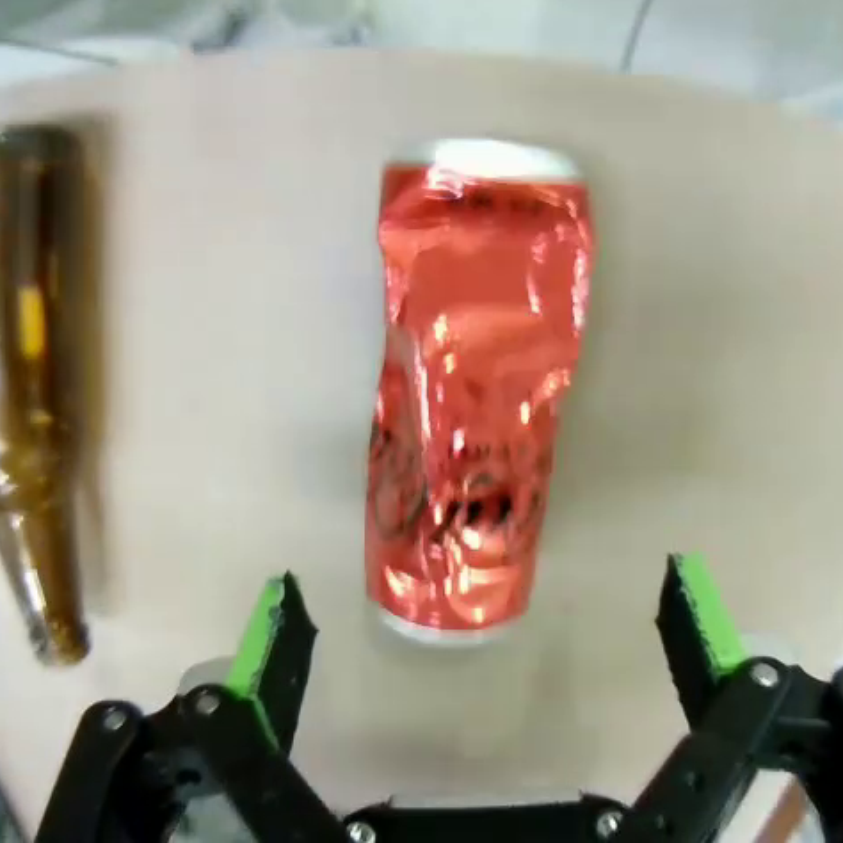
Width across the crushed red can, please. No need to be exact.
5 centimeters.
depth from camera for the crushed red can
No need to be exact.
15 centimeters.
